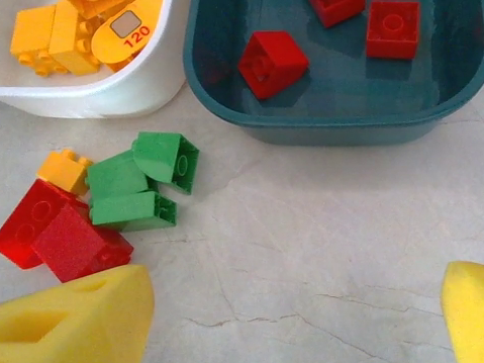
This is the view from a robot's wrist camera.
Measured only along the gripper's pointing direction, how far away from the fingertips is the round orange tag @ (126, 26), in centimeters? about 21.2 centimeters
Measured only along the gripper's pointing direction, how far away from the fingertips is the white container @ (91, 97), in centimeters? about 15.6 centimeters
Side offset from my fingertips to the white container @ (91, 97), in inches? 4.8 inches to the left
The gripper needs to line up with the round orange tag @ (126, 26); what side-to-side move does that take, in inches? 4.6 inches to the left
